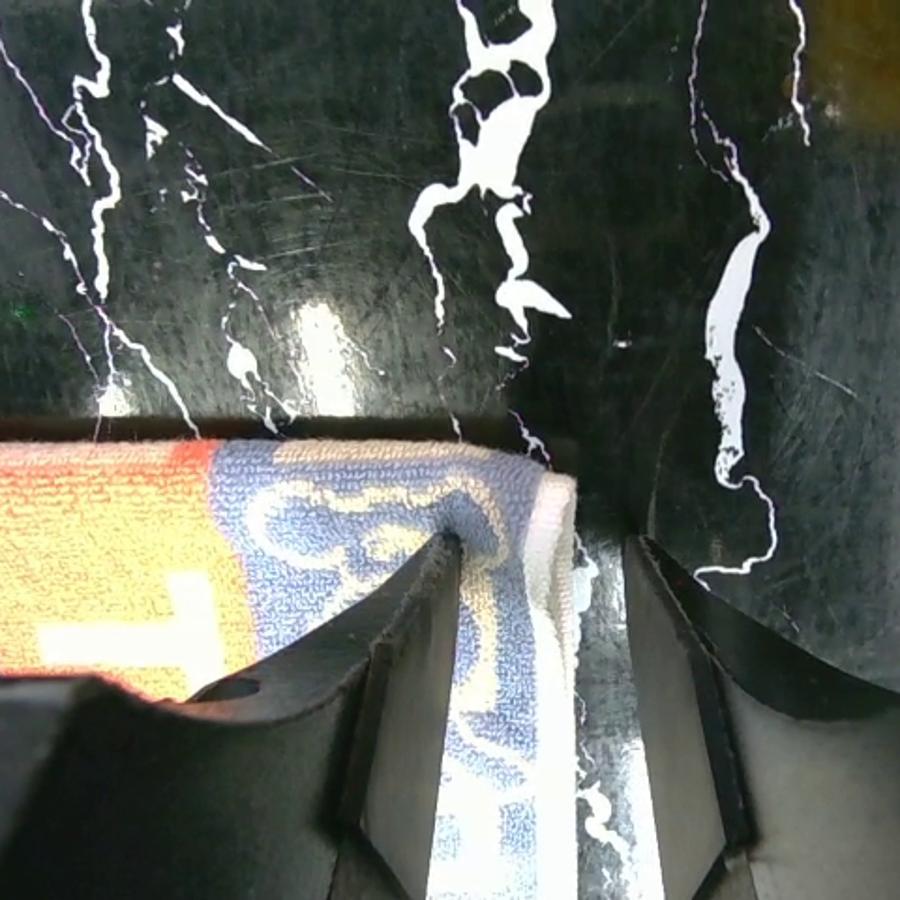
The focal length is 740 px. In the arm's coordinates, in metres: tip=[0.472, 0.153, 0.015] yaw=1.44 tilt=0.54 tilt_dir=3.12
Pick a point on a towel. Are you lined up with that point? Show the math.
Towel: pixel (156, 567)
Going straight down, the gripper lands at: (540, 553)
Gap right in the image ≈ -0.077 m
Gap up in the image ≈ -0.002 m
Image right, in the arm's axes = (cos(yaw), sin(yaw)) = (cos(1.44), sin(1.44)) = (0.130, 0.991)
Image up, in the arm's axes = (-sin(yaw), cos(yaw)) = (-0.991, 0.130)
Move = gap right · image right + gap up · image up = -0.077 · (0.130, 0.991) + (-0.002) · (-0.991, 0.130) = (-0.008, -0.077) m
Goal = tip + move = (0.472, 0.153) + (-0.008, -0.077) = (0.464, 0.076) m
Distance to move = √((-0.008)² + (-0.077)²) = 0.077 m
Lined up (within 0.02 m)? 0.077 ≥ 0.02, so no
